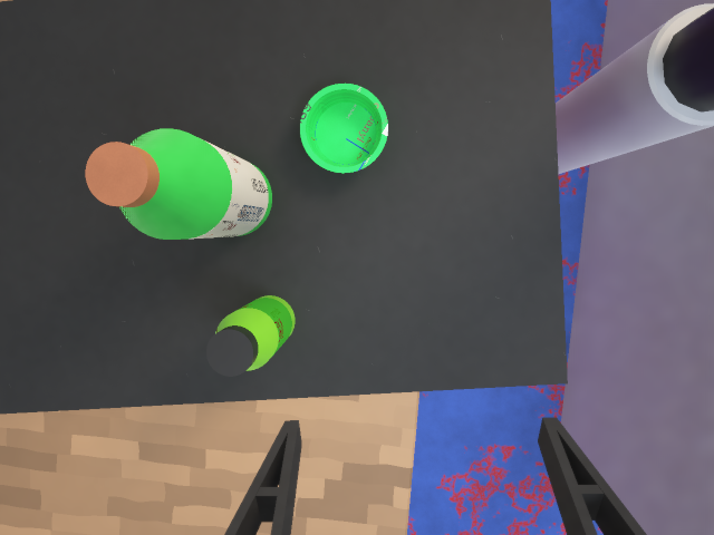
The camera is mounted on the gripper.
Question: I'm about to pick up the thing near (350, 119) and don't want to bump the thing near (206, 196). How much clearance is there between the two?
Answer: ~4.1cm

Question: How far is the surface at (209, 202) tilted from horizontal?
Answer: ~64°

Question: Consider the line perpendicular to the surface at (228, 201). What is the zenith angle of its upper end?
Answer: ~90°

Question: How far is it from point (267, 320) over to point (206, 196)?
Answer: ~10.6cm

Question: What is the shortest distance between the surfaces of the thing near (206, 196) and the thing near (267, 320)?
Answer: ~5.4cm

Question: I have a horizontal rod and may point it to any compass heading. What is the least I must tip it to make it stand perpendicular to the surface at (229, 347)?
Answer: ~90°

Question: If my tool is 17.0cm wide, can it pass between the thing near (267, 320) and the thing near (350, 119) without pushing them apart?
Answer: no

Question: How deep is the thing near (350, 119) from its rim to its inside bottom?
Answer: ~2.2cm

